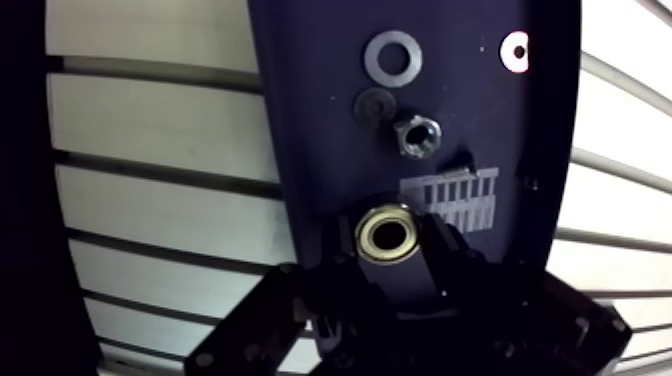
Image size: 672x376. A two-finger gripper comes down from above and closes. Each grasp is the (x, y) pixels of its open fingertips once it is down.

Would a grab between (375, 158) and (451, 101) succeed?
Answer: Yes

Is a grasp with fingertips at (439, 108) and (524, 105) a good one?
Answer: No

